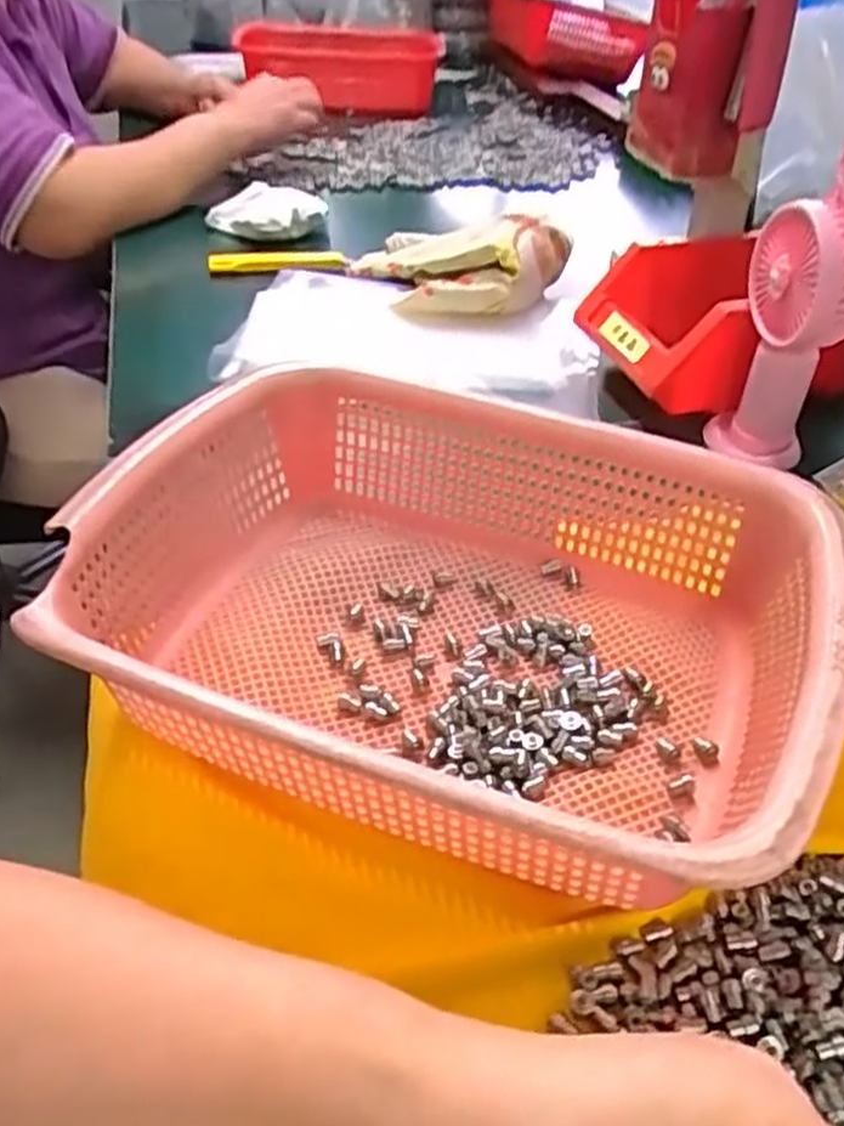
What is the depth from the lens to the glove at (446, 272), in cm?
69.2
